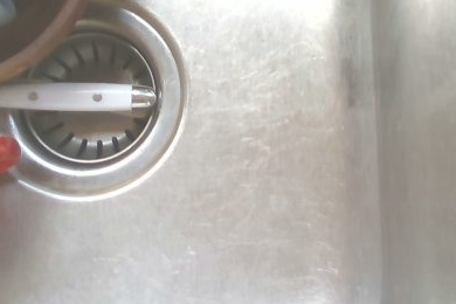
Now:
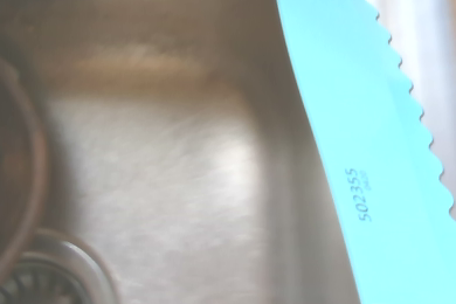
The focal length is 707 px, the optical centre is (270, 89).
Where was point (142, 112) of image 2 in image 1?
out of view
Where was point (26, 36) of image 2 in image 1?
out of view
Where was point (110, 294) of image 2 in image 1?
[174, 59]
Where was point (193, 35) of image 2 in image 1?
out of view
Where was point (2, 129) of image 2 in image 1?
out of view
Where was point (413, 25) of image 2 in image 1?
out of view
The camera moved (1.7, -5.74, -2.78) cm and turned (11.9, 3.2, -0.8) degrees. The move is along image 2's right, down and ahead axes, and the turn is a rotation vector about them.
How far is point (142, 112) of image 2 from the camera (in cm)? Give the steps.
In image 1: out of view, so can't triangulate
Depth by eye ~ 46.0 cm
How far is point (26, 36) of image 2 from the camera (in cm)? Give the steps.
In image 1: out of view, so can't triangulate
Depth by eye ~ 46.3 cm
